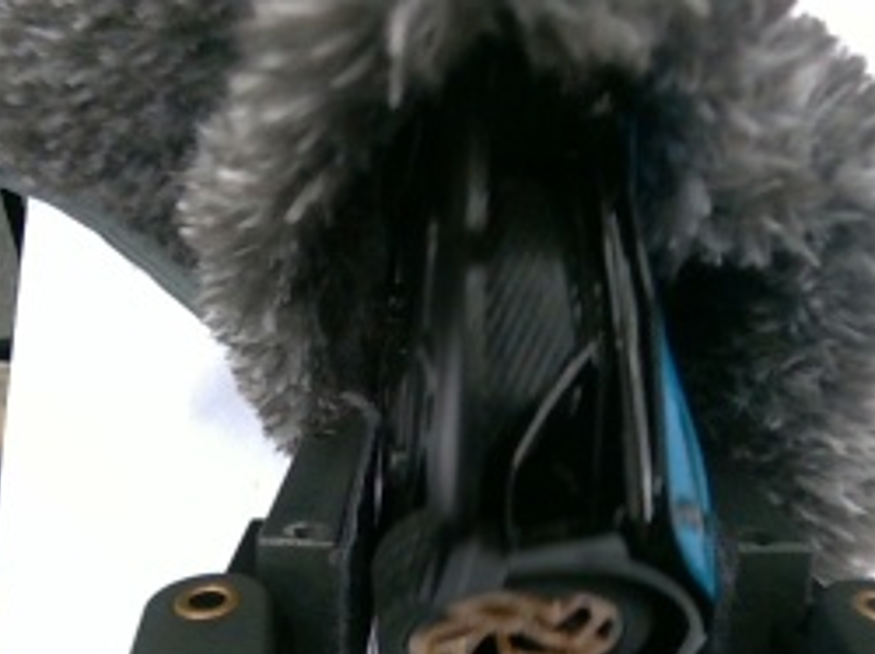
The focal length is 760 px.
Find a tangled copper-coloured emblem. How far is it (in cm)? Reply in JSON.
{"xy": [509, 634], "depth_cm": 7.3}
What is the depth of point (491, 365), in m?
0.068
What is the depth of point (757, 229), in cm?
7.0
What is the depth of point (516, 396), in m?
0.068
